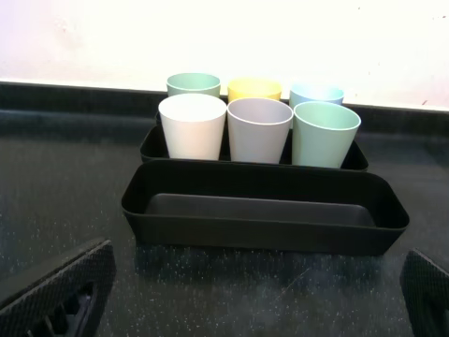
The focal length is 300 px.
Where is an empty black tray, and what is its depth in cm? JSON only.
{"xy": [258, 211], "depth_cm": 33.2}
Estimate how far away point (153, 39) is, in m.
0.45
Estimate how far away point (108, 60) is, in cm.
46.8
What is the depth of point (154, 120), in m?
0.51
